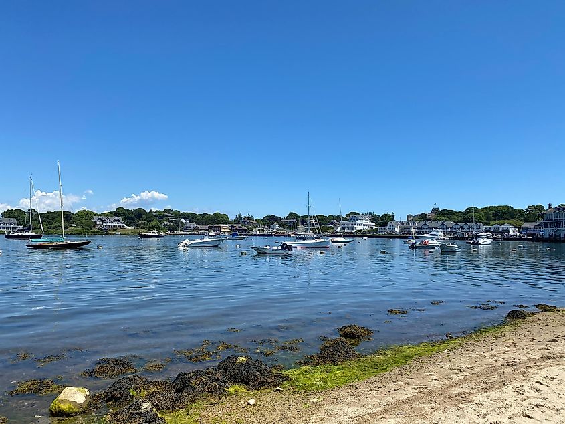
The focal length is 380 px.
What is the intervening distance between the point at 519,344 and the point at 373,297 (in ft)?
39.6

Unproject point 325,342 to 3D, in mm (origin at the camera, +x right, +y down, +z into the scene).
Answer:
(1622, 4879, 14320)

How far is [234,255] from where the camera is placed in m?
68.8

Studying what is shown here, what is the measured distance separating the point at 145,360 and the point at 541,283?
33.5 m

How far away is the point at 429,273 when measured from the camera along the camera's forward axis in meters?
40.1

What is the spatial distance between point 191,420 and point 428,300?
19.3 meters

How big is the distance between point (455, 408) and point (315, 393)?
3230 millimetres

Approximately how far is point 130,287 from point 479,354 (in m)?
24.5

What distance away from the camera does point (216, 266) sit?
155ft

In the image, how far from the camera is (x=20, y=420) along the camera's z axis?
27.7ft

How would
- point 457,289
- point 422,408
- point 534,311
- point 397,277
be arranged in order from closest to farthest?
point 422,408, point 534,311, point 457,289, point 397,277

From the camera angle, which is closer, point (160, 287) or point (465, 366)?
point (465, 366)

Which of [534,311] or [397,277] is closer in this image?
[534,311]

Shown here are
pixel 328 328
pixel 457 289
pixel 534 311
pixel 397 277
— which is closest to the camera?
pixel 328 328

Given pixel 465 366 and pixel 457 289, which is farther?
pixel 457 289

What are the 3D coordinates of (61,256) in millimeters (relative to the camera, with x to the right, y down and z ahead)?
(-34536, 6939, 59875)

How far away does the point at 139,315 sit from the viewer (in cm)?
1919

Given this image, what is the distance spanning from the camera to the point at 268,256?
6391 centimetres

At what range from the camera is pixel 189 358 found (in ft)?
41.1

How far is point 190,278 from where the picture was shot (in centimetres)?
3494

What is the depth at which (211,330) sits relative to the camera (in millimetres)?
16266

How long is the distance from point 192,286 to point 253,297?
724 centimetres

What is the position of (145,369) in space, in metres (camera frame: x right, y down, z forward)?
(-4.11, 4.73, 11.52)
